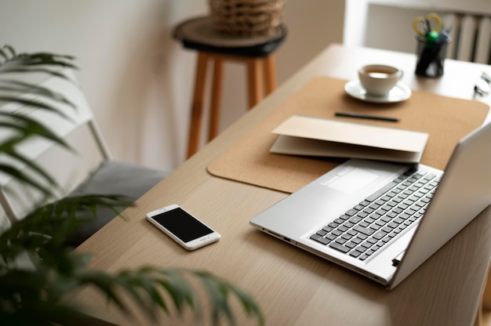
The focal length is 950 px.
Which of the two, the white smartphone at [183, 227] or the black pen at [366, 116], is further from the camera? black pen
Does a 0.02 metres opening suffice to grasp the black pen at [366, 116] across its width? Yep
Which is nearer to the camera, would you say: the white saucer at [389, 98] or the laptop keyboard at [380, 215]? laptop keyboard
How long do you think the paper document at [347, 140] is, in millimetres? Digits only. 273
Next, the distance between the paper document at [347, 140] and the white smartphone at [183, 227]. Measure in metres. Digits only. 0.358
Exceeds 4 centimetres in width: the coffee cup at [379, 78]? Yep
